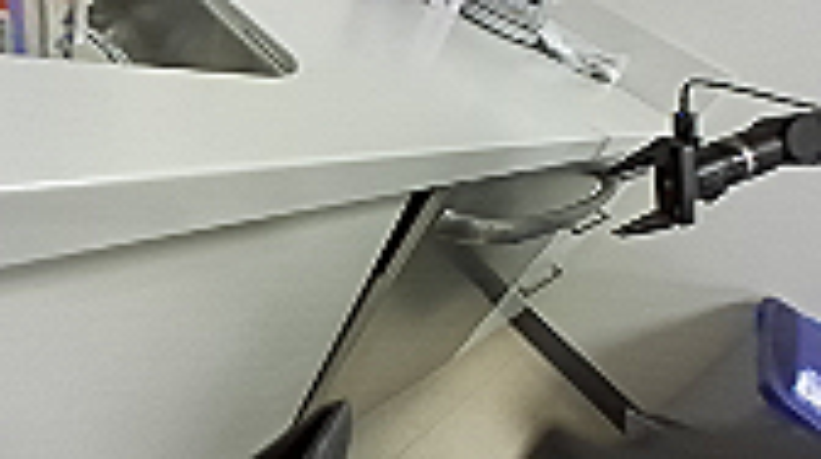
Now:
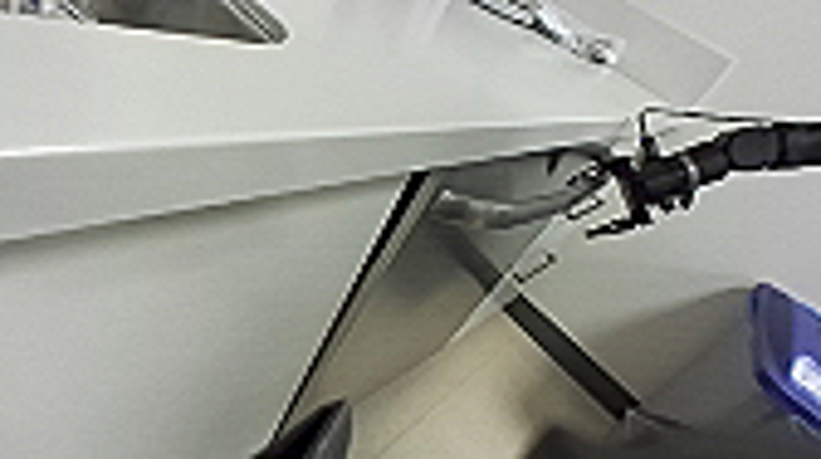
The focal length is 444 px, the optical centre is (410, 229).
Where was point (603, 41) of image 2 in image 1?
[608, 61]
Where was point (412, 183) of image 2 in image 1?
[413, 202]
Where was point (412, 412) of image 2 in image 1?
[418, 426]
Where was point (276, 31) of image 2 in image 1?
[286, 61]
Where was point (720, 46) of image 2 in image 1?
[721, 63]
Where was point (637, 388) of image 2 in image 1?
[645, 403]
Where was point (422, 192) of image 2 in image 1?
[427, 209]
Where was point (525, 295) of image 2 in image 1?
[533, 309]
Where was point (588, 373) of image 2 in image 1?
[597, 388]
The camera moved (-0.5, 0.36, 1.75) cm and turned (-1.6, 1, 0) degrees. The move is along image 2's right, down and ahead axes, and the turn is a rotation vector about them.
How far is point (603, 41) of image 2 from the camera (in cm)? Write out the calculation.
Same point in image 1: (608, 61)
Lens distortion: small
With the camera's turn undone = (608, 61) rotated by (1.6, -1, 0) degrees = (601, 48)
Shift in y = 48 − 41 = 7 px, too small to triangulate
Depth ≈ 120.4 cm
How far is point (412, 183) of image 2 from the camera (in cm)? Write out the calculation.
Same point in image 1: (413, 202)
Lens distortion: small
With the camera's turn undone = (413, 202) rotated by (1.6, -1, 0) degrees = (405, 190)
Shift in x = 405 − 412 = -7 px, too small to triangulate
Depth ≈ 42.7 cm
